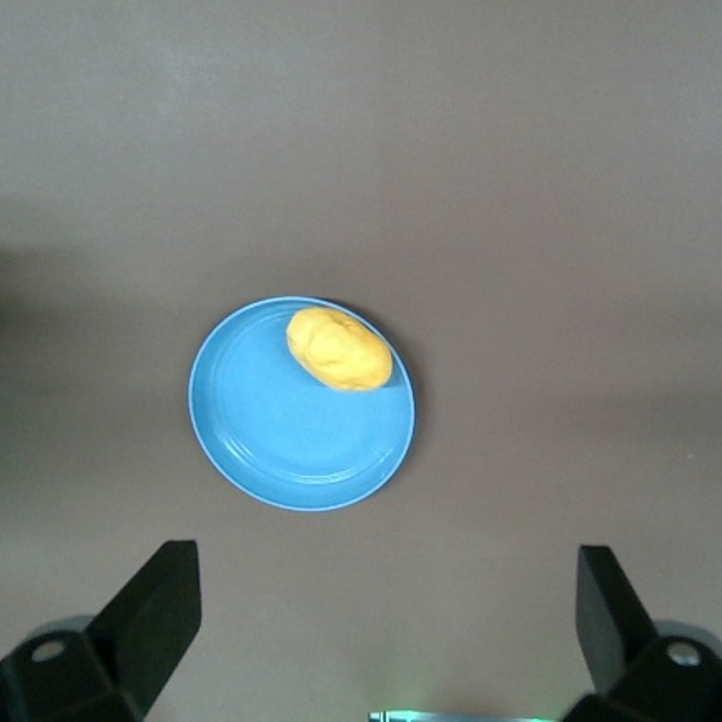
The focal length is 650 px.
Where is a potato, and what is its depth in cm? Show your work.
Position in the image: (340, 350)
Opposite edges: (291, 319), (387, 383)
Span in pixels = √((387 - 291)² + (383 - 319)²) = 115 px
Physical span ≈ 9.1 cm
Depth = focal length · physical span / span in pixels = 650 · 9.1 / 115 = 51.4 cm
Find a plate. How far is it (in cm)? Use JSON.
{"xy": [300, 456], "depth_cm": 58.4}
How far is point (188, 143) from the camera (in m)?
0.527
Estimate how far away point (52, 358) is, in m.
0.582
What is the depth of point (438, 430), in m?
0.576
